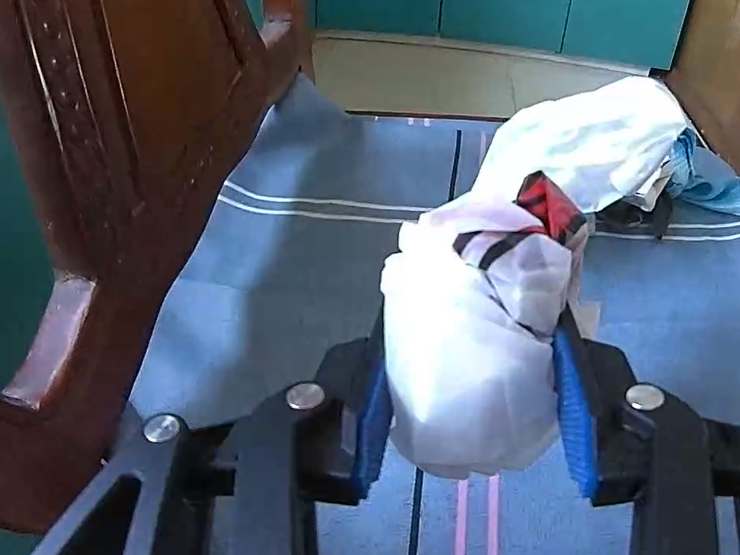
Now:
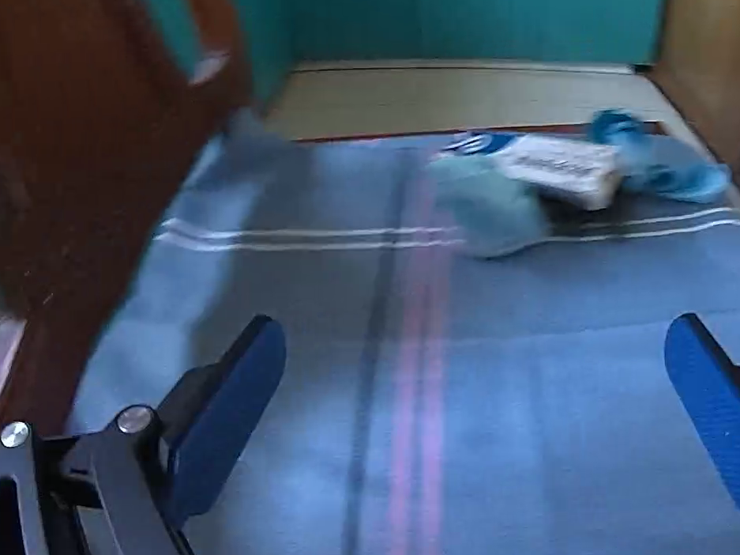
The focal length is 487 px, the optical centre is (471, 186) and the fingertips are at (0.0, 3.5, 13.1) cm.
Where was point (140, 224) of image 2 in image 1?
[210, 184]
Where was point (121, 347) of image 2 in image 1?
[173, 308]
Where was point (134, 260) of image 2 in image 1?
[202, 221]
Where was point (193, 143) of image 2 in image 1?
[259, 105]
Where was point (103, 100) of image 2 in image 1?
[189, 51]
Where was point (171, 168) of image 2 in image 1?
[241, 130]
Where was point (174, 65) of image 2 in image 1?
[248, 24]
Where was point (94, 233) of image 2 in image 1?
[175, 187]
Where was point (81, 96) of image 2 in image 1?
[170, 43]
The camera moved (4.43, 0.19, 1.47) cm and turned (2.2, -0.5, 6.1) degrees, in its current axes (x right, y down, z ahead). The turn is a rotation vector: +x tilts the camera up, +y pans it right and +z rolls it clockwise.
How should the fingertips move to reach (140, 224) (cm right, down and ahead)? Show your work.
In image 1: (210, 184)
Lens distortion: too large to triangulate
Depth by eye ≈ 22.5 cm
Right of the camera ≈ -18.4 cm
Down from the camera ≈ 2.1 cm
Offset = (right, down, depth) − fingertips = (-18.4, 2.1, 22.5) − (0.0, 3.5, 13.1) = (-18.4, -1.4, 9.4) cm
Between the fingers? no
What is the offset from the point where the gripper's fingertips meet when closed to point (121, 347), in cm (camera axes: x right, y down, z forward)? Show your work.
In image 1: (173, 308)
Lens distortion: too large to triangulate
Depth by eye ≈ 23.0 cm
Right of the camera ≈ -21.6 cm
Down from the camera ≈ 9.9 cm
Offset = (right, down, depth) − fingertips = (-21.6, 9.9, 23.0) − (0.0, 3.5, 13.1) = (-21.6, 6.4, 9.9) cm
Between the fingers? no
